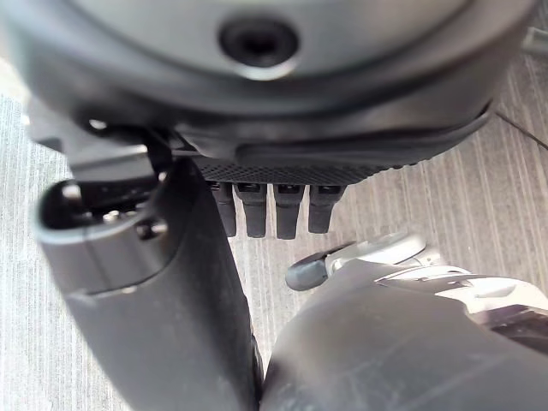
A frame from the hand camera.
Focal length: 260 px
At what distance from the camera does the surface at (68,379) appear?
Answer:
The camera is 639 mm from the surface at (68,379).
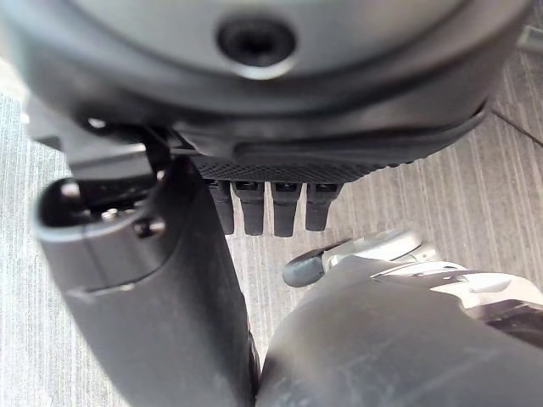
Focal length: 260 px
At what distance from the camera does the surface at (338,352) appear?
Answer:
The camera is 72 mm from the surface at (338,352).
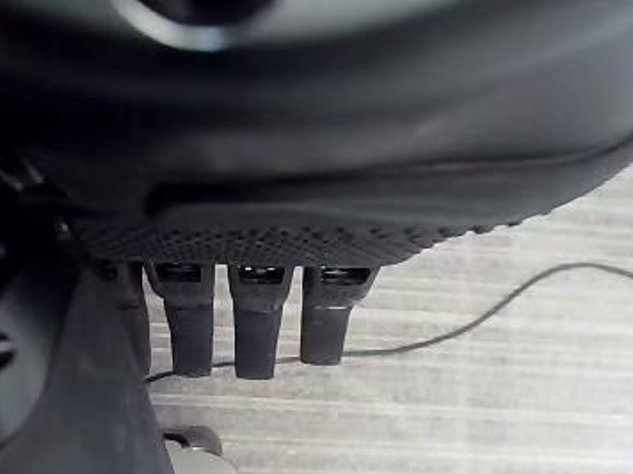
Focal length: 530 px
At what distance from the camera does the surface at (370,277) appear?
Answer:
The camera is 125 mm from the surface at (370,277).
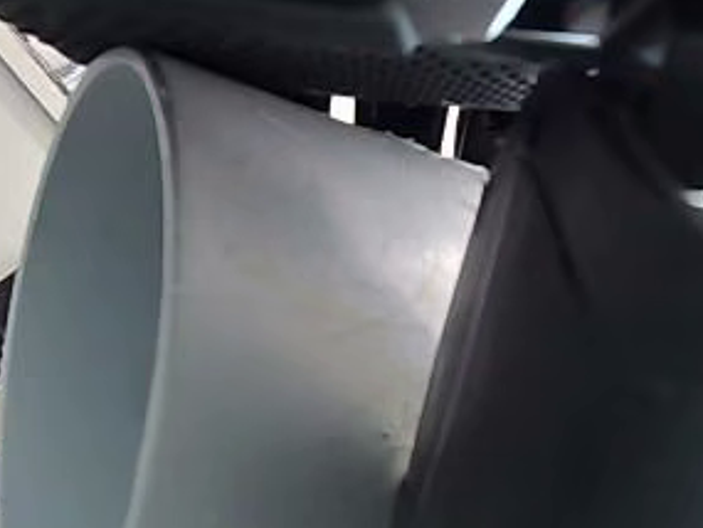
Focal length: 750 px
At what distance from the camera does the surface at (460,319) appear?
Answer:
The camera is 67 mm from the surface at (460,319).
